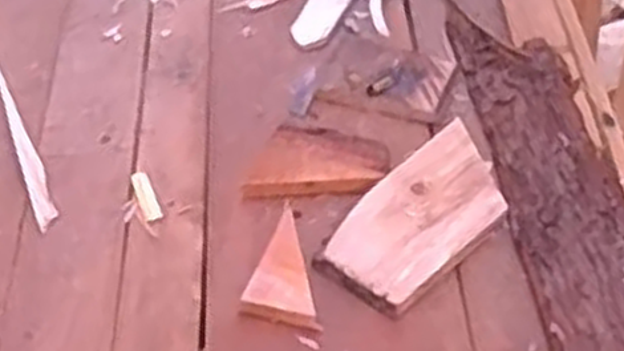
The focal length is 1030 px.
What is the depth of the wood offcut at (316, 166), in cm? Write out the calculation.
Edge pixels: (248, 166), (390, 166)
Physical size ~ 12.0 cm
Size in pixels = 390 - 248 = 142 px
Distance = focal length * physical size / size in pixels = 1030 * 12.0 / 142 = 87.0 cm
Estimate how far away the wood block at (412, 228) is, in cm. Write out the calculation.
Edge pixels: (347, 285), (489, 160)
Physical size ~ 15.0 cm
Size in pixels = sqrt((489 - 347)**2 + (285 - 160)**2) = 189 px
Distance = focal length * physical size / size in pixels = 1030 * 15.0 / 189 = 81.7 cm
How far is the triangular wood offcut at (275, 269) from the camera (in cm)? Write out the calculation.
Edge pixels: (285, 204), (311, 331)
Physical size ~ 9.9 cm
Size in pixels = sqrt((311 - 285)**2 + (331 - 204)**2) = 130 px
Distance = focal length * physical size / size in pixels = 1030 * 9.9 / 130 = 78.4 cm
